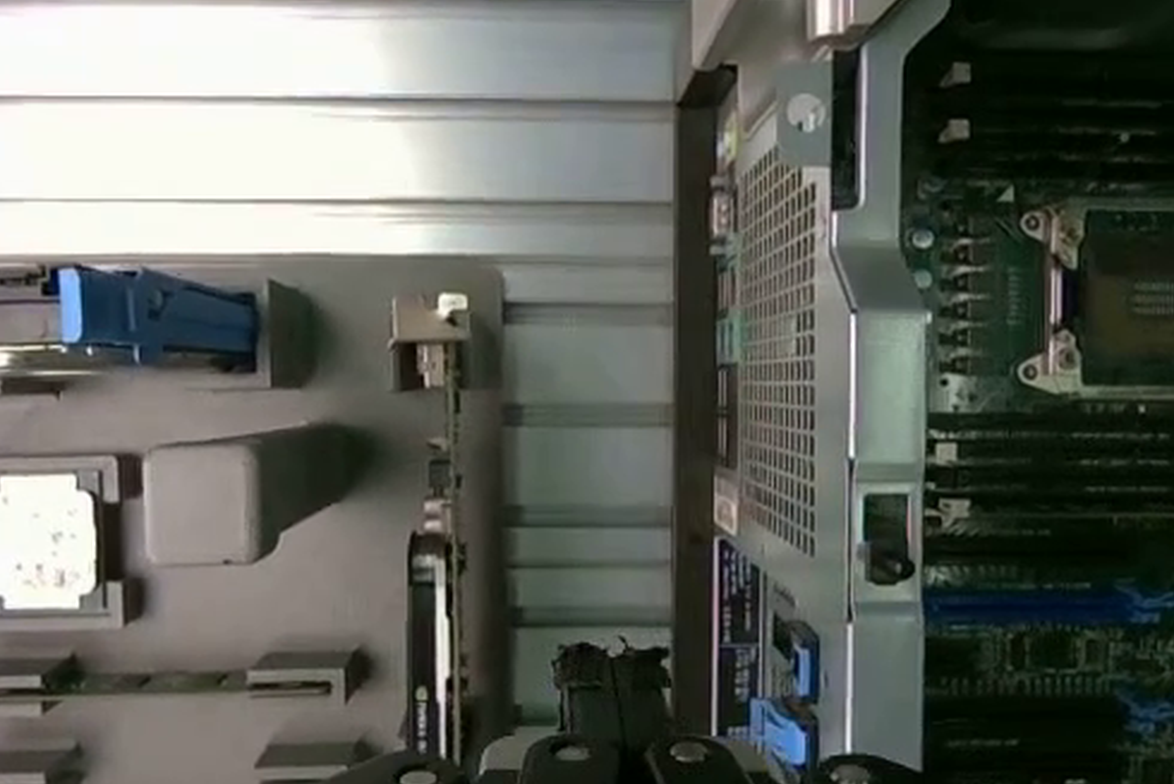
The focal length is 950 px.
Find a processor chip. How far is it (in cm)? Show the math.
Position in the image: (1153, 288)
Edges: (1152, 382), (1158, 231)
Size in pixels = √((1158 - 1152)² + (382 - 231)²) = 151 px
Real size ≈ 5.7 cm
Distance = focal length · real size / size in pixels = 950 · 5.7 / 151 = 35.9 cm
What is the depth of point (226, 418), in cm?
36.3
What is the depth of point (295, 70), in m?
0.365
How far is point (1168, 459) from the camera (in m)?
0.355
